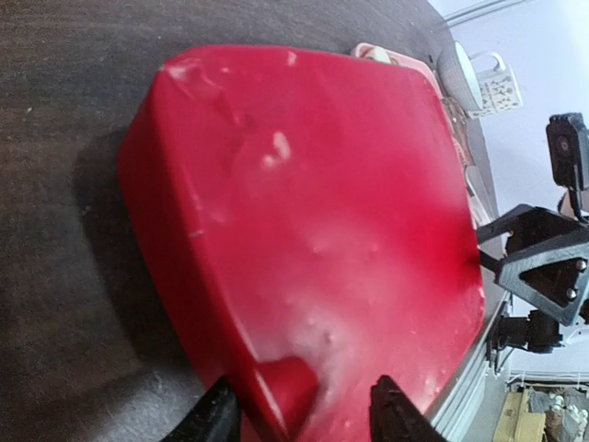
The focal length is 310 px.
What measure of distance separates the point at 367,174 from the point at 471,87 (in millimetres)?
438

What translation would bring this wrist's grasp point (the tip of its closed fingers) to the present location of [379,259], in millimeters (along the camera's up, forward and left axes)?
(42, 22, -28)

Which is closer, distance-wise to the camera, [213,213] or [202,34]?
[213,213]

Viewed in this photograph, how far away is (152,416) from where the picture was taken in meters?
0.108

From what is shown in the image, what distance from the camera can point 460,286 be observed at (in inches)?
6.56

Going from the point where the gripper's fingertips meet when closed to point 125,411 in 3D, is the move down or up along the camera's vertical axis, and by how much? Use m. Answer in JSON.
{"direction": "down", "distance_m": 0.023}

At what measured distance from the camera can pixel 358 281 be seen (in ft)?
0.347

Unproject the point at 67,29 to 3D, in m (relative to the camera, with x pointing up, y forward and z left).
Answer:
(0.092, 0.093, 0.108)

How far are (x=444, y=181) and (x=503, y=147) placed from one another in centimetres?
67.5

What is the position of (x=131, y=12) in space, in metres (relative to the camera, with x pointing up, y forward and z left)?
(0.112, 0.115, 0.088)

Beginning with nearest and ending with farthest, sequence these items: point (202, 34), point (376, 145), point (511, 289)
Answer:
point (376, 145) < point (202, 34) < point (511, 289)

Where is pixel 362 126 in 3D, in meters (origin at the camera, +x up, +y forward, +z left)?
(0.042, 0.118, -0.024)

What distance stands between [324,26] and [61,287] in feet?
0.868

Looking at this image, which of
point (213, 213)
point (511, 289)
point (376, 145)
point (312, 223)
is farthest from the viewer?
point (511, 289)

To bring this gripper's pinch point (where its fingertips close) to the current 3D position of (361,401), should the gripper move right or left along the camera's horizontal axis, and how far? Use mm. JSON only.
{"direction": "right", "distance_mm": 20}

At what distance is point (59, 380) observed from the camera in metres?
0.084

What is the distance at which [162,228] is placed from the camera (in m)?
0.085

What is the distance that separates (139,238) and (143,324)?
0.122 ft

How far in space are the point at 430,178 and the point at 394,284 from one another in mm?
68

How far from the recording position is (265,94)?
0.088m

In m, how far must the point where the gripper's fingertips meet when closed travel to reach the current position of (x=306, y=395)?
0.011

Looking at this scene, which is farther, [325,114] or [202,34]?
[202,34]

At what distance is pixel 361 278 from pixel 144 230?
0.258 feet

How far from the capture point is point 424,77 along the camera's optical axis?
0.175 m

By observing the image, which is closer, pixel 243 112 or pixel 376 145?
pixel 243 112

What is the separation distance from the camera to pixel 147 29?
0.400 ft

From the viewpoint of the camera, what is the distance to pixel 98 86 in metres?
0.106
